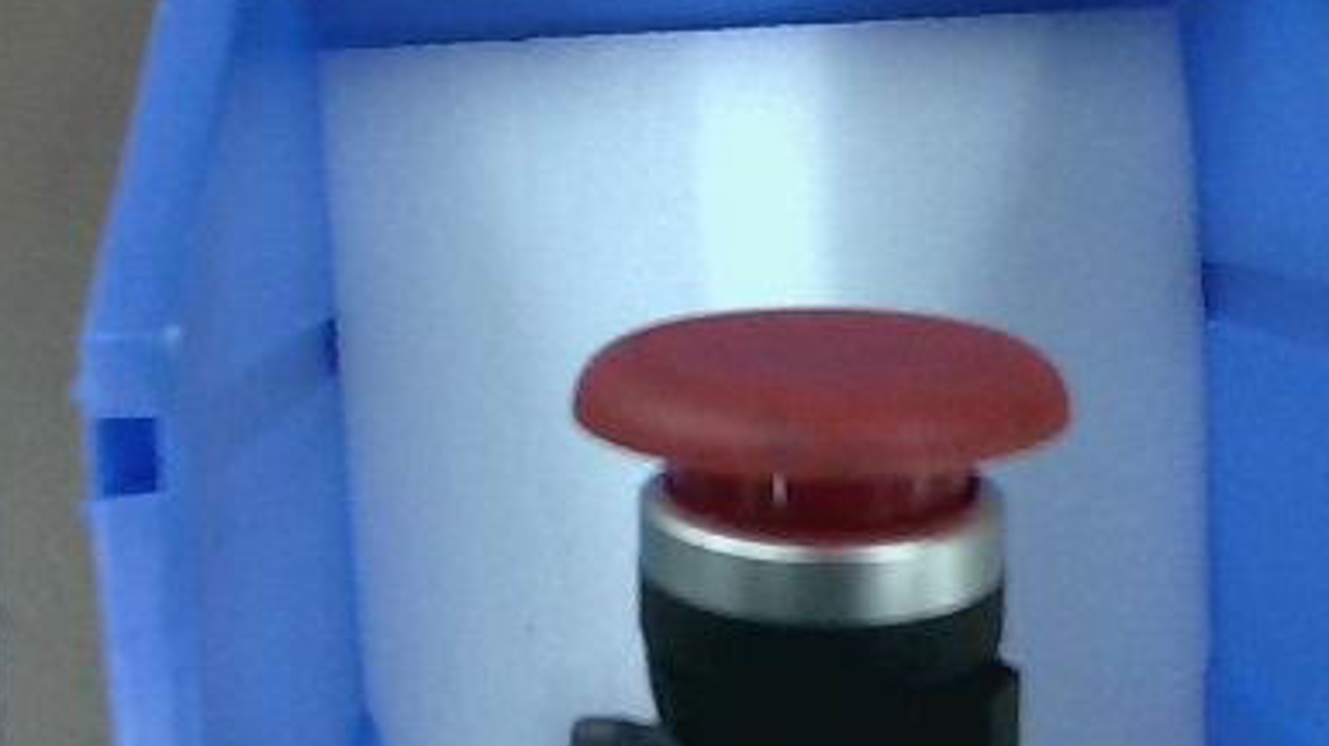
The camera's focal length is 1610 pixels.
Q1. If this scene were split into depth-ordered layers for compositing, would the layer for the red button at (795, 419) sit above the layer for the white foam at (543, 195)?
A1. yes

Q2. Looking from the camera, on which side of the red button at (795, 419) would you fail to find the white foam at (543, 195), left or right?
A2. right

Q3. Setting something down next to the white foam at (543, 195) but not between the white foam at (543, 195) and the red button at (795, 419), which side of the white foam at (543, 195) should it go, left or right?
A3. left

